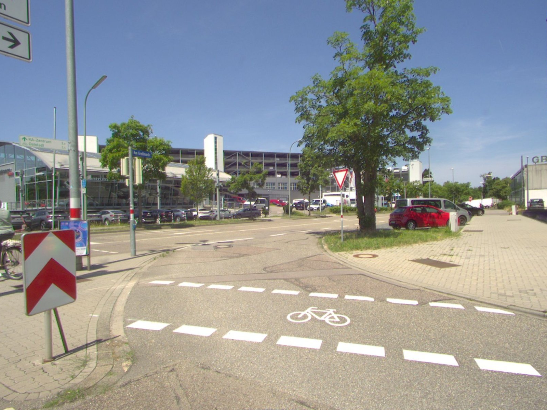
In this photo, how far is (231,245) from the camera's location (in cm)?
1362

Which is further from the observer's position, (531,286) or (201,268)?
(201,268)

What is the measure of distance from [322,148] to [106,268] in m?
10.8

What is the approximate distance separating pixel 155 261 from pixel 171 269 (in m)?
1.51

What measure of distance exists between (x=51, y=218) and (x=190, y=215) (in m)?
14.3

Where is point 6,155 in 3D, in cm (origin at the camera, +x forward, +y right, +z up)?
(4872, -3877, 691)

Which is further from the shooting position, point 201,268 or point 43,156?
point 43,156

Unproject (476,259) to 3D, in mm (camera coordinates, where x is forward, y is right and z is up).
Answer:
(9316, 5644, -1453)

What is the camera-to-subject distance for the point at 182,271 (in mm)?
8339

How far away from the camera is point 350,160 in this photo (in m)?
16.8

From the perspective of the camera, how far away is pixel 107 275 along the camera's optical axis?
7846 millimetres

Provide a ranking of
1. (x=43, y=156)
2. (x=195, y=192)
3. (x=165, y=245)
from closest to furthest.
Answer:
(x=165, y=245) → (x=195, y=192) → (x=43, y=156)

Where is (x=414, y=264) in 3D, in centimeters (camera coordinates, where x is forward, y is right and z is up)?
(905, 380, -154)

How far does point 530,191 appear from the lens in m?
57.9

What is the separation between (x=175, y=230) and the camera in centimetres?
2305

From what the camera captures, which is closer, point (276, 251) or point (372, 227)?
point (276, 251)

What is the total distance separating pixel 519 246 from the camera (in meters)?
11.2

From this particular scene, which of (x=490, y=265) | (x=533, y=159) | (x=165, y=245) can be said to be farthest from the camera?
(x=533, y=159)

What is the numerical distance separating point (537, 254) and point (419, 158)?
25.9 feet

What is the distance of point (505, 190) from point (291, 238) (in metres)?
76.3

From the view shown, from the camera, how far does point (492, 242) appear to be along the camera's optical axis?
41.9ft

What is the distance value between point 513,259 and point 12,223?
12580 mm

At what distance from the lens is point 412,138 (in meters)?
15.9
